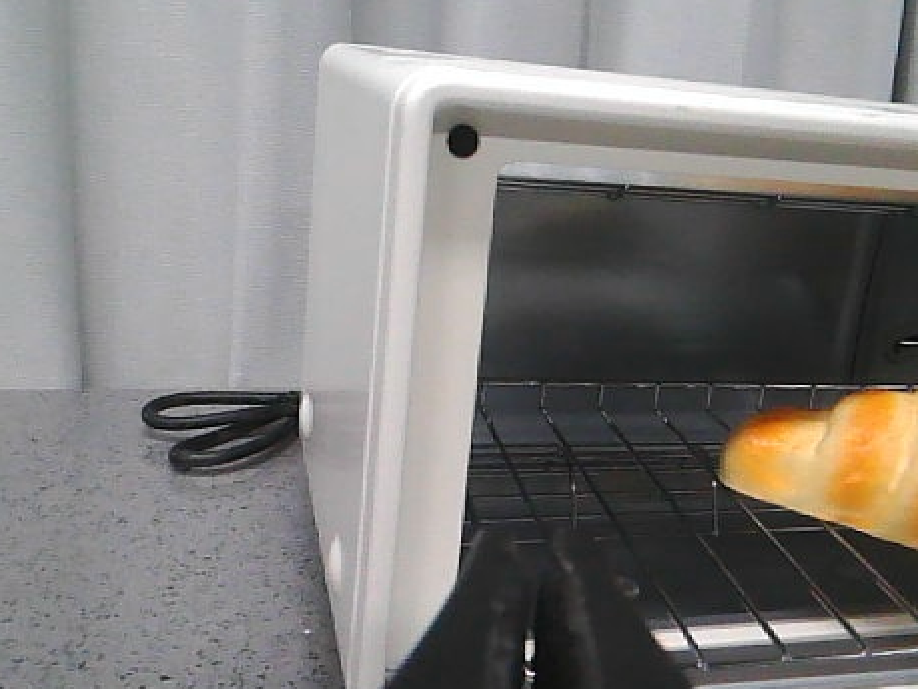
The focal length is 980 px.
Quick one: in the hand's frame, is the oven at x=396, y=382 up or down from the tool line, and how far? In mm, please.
down 31 mm
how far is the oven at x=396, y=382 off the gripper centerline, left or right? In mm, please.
left 34 mm
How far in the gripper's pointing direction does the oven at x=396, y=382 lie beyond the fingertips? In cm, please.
~13.3 cm
